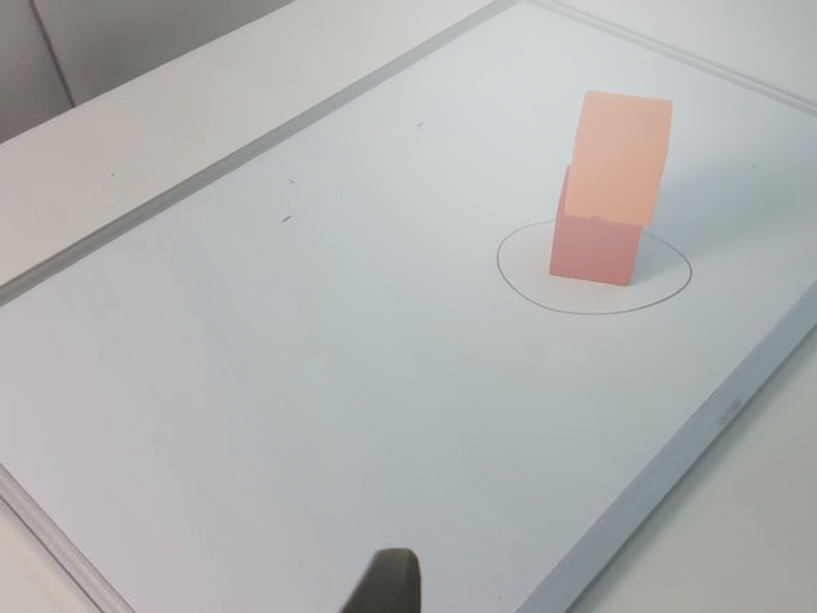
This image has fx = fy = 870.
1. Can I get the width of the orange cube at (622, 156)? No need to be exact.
Approx. 5 cm.
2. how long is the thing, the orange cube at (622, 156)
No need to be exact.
Approx. 11 cm.
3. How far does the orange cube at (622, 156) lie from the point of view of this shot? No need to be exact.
Approx. 47 cm.
